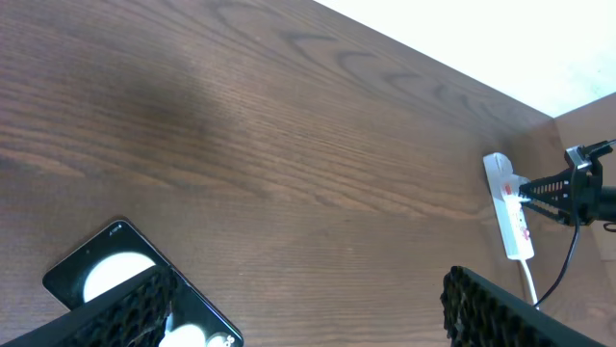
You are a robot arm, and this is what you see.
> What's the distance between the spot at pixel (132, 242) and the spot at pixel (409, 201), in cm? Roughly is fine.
Approx. 37 cm.
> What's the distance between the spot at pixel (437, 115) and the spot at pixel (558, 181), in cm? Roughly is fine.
Approx. 22 cm.
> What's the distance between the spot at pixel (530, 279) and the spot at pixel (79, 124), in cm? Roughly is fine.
Approx. 72 cm.
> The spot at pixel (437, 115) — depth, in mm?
Approx. 601 mm.
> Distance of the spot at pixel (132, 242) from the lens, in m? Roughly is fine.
Approx. 0.27 m.
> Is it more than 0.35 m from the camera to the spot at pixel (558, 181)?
Yes.
